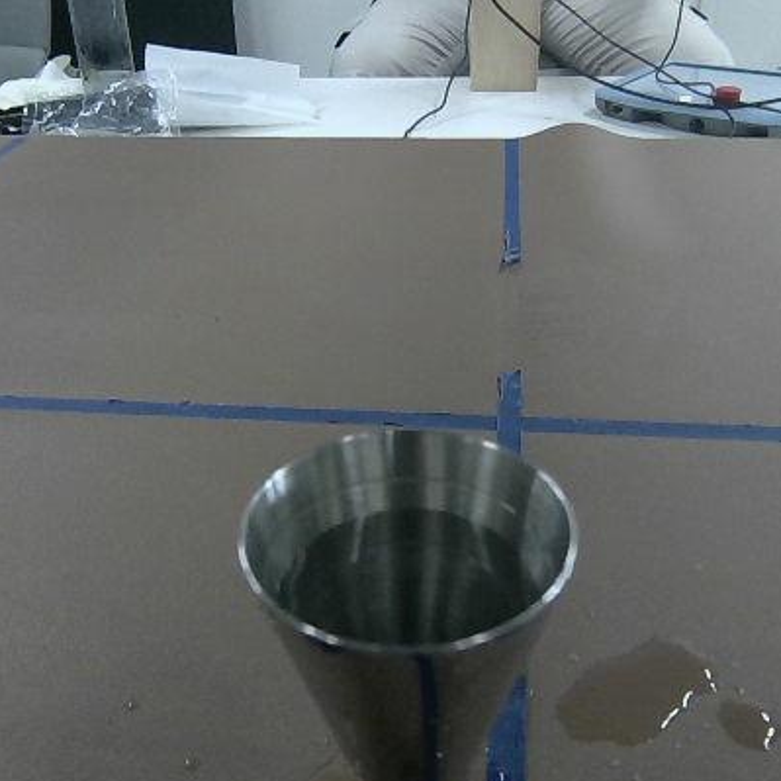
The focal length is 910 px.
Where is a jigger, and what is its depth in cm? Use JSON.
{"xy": [408, 556], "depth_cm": 15.3}
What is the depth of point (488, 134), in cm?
110.2
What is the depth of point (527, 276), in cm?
48.2
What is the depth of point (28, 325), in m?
0.450
